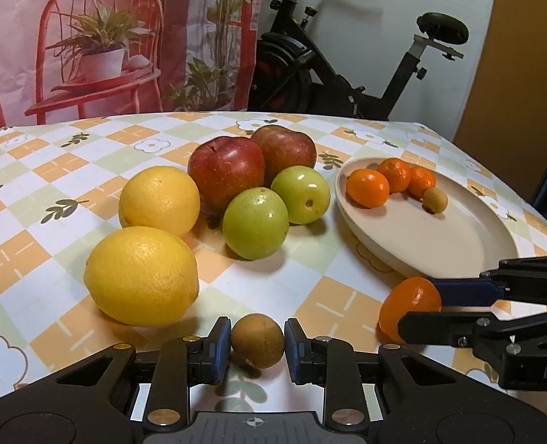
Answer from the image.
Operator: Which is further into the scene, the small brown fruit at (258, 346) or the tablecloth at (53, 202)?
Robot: the tablecloth
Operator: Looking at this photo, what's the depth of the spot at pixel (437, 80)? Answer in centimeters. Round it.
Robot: 120 centimeters
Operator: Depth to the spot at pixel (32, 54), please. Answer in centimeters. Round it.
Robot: 50 centimeters
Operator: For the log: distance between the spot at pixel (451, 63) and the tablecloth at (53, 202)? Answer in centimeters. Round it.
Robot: 152 centimeters
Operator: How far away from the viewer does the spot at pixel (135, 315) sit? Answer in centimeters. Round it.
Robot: 14 centimeters
